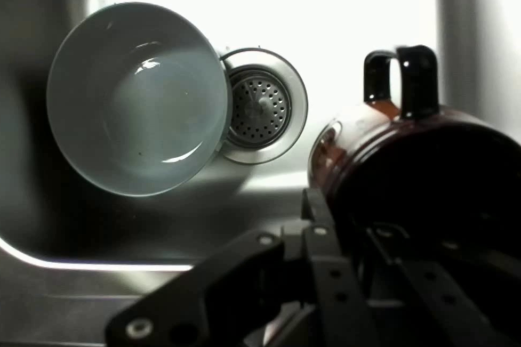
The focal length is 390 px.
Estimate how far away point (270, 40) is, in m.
0.395
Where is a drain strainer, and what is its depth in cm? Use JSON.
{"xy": [261, 112], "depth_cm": 40.8}
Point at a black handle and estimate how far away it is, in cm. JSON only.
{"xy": [415, 56], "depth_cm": 14.8}
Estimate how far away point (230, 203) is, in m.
0.426
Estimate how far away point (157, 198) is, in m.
0.441
